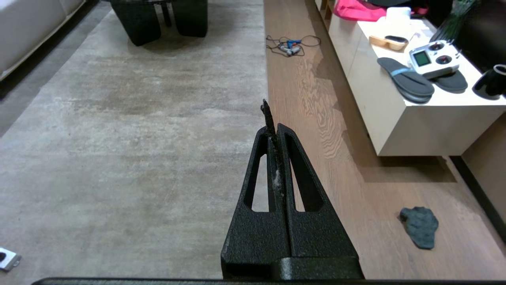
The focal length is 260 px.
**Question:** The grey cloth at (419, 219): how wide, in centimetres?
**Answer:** 12.9 cm

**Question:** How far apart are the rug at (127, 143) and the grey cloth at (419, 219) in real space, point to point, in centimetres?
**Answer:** 137.4 cm

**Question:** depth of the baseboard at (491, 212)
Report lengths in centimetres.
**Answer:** 105.5 cm

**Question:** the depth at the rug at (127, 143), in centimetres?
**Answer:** 131.5 cm

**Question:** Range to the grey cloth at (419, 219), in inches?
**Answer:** 39.8 in

